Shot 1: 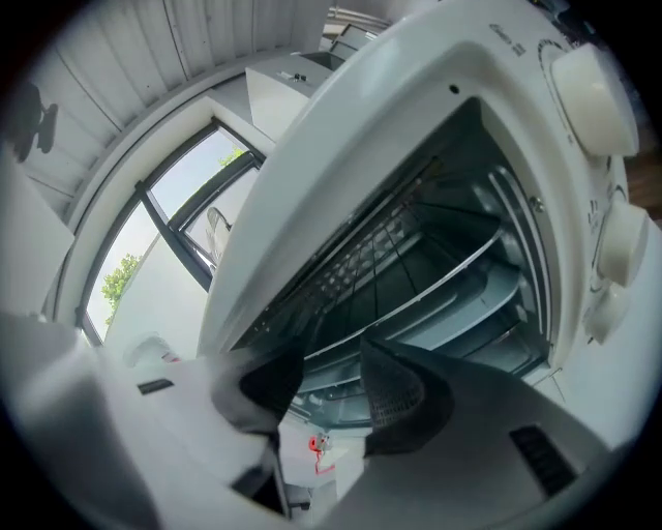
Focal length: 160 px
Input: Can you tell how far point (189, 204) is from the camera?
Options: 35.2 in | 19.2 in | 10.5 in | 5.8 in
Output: 35.2 in
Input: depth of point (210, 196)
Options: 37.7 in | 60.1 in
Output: 37.7 in
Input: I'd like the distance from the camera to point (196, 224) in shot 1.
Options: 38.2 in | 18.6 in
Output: 38.2 in
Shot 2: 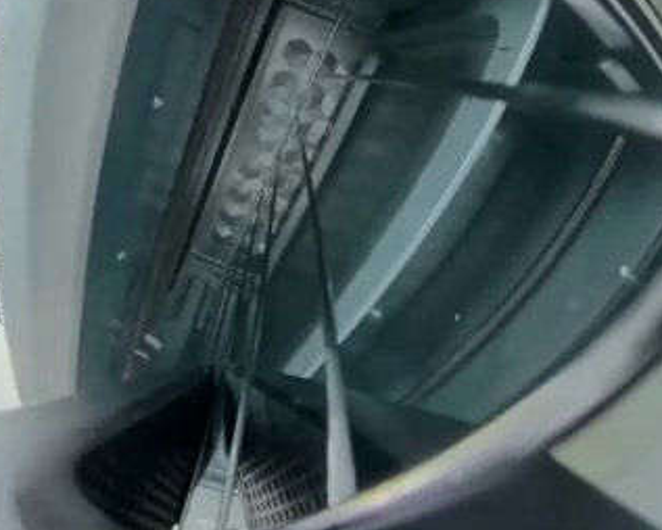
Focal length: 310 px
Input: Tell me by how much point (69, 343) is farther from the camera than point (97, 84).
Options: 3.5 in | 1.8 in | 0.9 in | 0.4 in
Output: 1.8 in
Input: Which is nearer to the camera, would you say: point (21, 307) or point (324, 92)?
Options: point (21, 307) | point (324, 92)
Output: point (21, 307)
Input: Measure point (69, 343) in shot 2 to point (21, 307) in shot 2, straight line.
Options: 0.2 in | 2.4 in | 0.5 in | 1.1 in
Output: 1.1 in
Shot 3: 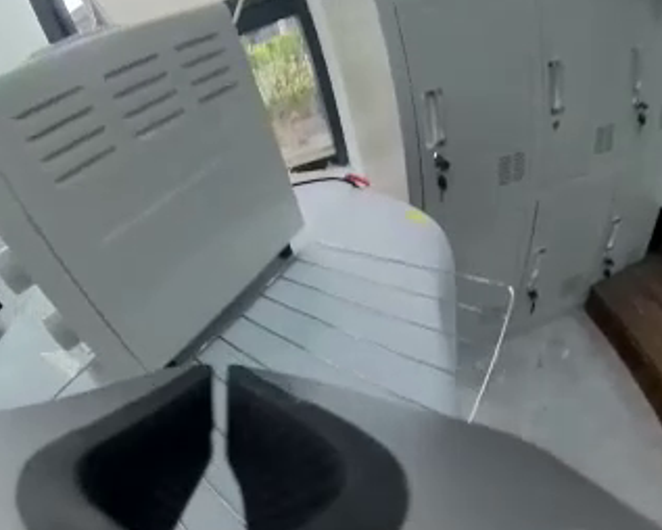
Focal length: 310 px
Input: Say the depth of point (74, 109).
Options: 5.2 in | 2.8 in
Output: 5.2 in
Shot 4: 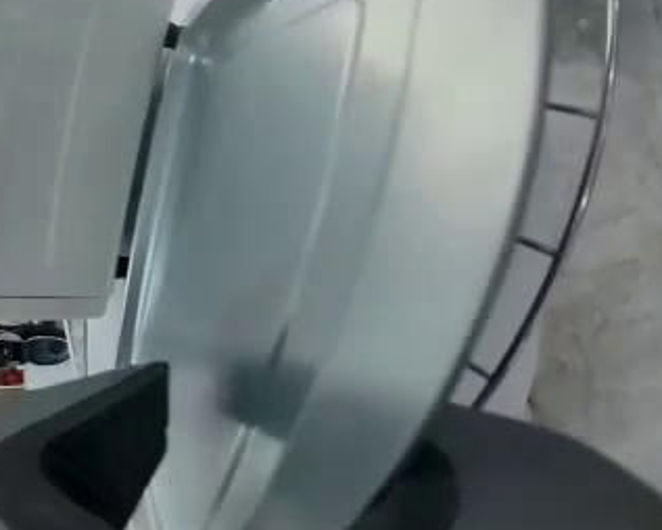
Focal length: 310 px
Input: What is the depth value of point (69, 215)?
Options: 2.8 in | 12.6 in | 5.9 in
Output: 5.9 in
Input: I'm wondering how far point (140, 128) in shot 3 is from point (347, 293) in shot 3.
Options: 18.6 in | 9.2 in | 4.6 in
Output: 9.2 in
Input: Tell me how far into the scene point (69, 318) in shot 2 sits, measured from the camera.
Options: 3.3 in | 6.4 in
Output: 3.3 in
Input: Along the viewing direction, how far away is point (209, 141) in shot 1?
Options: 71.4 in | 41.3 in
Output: 41.3 in
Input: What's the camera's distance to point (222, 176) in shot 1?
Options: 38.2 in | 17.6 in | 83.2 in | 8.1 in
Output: 38.2 in
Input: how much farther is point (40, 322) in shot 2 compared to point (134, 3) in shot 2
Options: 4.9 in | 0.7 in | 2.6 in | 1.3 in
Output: 1.3 in
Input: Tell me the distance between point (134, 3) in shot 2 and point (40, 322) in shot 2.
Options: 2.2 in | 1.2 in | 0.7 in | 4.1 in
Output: 4.1 in
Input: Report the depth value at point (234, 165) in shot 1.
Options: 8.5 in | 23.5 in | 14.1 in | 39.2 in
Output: 39.2 in
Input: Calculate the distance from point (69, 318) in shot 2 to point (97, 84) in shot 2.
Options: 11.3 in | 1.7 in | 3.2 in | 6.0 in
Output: 3.2 in
